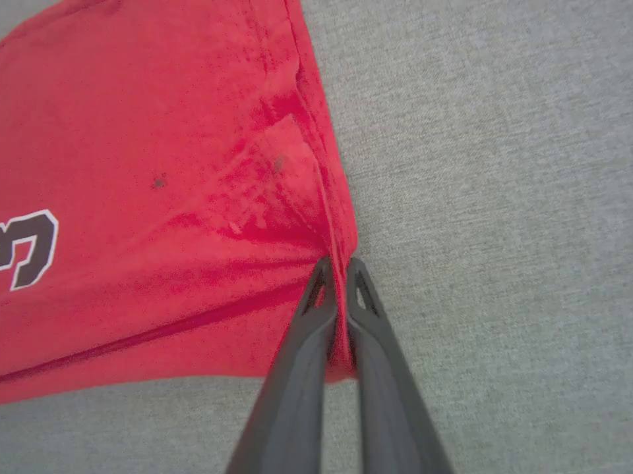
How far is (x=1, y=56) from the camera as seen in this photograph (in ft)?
0.628

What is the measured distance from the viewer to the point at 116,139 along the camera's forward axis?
16.1 cm

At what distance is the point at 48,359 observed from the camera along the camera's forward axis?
15.4cm

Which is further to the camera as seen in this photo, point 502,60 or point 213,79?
point 213,79

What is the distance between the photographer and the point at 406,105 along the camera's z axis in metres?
0.129

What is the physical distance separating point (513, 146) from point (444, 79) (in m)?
0.038

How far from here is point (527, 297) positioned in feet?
0.366

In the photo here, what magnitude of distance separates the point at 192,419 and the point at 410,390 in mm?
119

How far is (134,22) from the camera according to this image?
0.167m

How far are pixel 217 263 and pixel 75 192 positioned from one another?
9.3 cm

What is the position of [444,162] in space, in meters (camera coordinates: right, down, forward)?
(0.049, -0.029, 0.122)

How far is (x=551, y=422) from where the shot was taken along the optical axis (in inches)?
4.22

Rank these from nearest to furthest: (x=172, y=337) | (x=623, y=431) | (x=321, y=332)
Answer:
(x=321, y=332)
(x=623, y=431)
(x=172, y=337)

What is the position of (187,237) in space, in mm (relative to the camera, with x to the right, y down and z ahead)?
(-54, 0, 138)

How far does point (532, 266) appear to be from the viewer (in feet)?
0.367

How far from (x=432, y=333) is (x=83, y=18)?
23.9cm

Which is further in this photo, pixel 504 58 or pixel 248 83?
pixel 248 83
